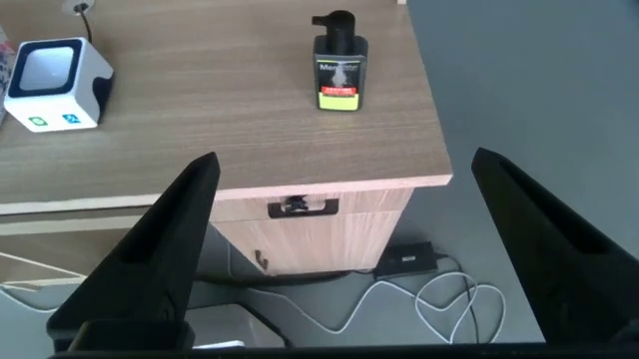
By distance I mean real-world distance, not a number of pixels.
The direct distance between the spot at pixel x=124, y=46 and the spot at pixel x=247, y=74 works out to 22.6 centimetres.
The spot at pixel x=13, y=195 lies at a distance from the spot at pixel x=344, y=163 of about 42.6 centimetres.
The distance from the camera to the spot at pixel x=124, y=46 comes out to 53.8 centimetres.
